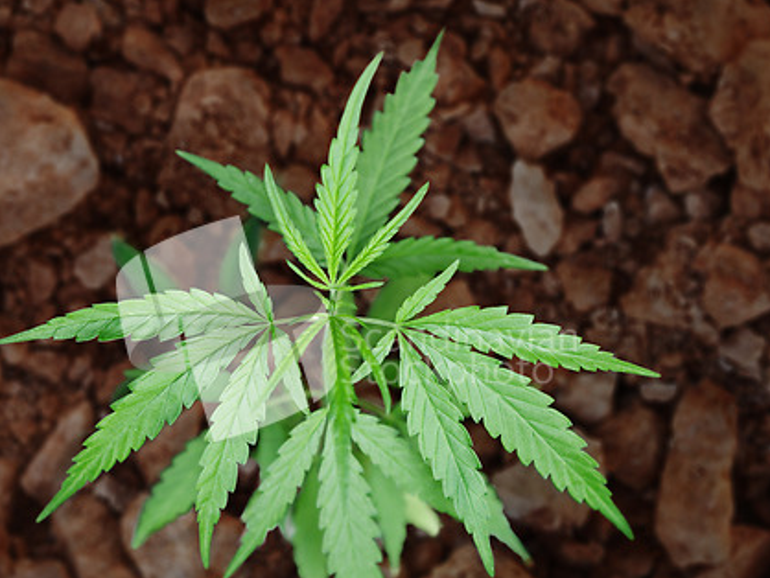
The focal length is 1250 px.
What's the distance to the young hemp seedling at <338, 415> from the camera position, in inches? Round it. ~9 in
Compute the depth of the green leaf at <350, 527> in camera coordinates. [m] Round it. ~0.24 m
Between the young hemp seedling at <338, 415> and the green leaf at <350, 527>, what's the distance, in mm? ~22 mm
